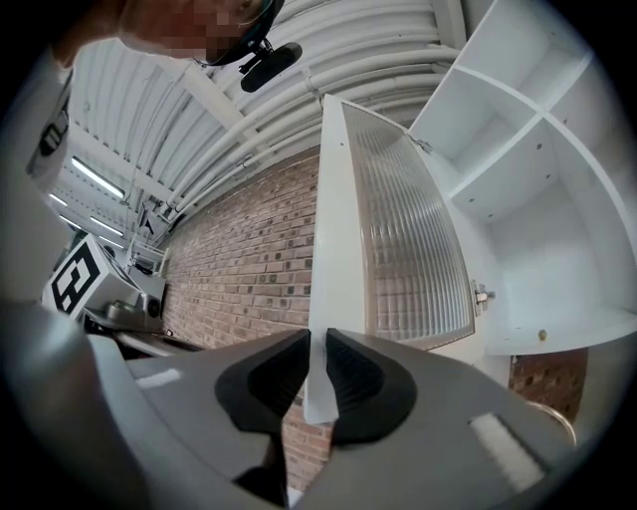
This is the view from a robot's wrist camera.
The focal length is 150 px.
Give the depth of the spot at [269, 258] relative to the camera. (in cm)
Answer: about 79.1 centimeters
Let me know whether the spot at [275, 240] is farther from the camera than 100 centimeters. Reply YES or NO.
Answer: NO
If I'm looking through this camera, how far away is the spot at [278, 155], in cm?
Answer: about 117.5 centimeters
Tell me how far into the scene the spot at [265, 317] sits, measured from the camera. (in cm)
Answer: about 66.3 centimeters
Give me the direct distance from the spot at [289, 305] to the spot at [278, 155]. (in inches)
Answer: about 48.7 inches
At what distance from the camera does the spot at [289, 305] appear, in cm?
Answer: about 63.2 centimeters
